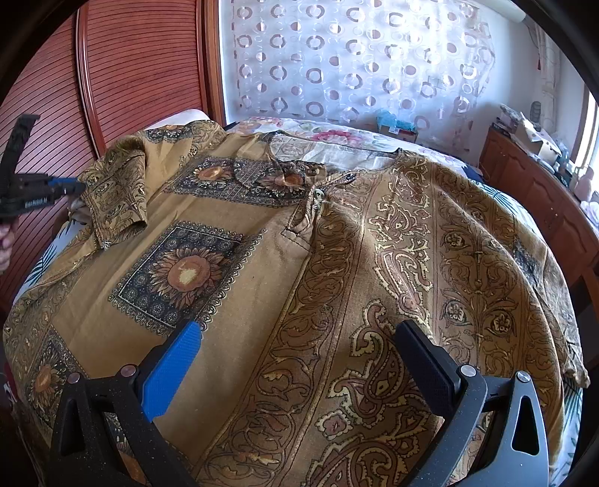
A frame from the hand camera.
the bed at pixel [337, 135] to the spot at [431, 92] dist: 1094 mm
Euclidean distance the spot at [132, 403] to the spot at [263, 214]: 176 mm
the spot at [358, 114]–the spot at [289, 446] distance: 2066 mm
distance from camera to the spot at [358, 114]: 1632 mm
